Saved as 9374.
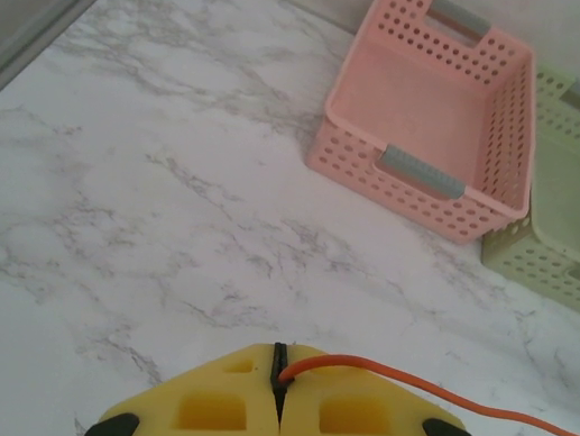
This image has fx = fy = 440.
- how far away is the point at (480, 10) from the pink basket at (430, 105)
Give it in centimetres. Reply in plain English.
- About 13.5 cm, straight-line.
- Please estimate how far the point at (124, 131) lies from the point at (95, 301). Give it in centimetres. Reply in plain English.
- I get 16.8 cm.
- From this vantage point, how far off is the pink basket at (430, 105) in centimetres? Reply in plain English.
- Its depth is about 57.2 cm.
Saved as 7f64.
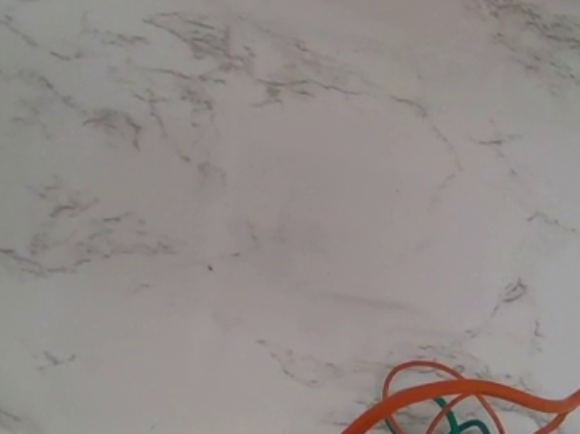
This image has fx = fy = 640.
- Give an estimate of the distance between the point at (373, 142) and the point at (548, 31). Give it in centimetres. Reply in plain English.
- Looks like 11.1 cm.
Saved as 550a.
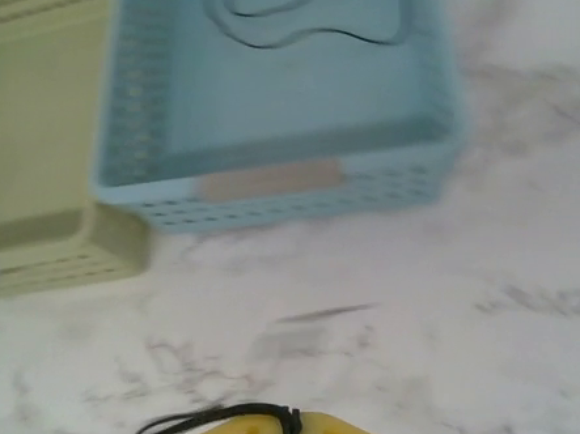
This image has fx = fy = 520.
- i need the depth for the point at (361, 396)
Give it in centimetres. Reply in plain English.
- Estimated at 29.6 cm.
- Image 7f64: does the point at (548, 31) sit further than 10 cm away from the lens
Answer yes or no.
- yes
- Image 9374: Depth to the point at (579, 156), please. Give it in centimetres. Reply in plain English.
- The camera is 62.4 cm from the point at (579, 156).
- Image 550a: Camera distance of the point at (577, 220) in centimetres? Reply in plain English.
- It's about 31.0 cm away.
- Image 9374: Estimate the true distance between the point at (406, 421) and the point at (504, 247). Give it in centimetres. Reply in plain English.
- approx 42.2 cm
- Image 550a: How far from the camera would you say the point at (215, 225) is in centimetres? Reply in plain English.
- Maybe 35.0 cm.
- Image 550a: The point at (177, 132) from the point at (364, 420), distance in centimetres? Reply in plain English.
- Best guess: 25.0 cm.
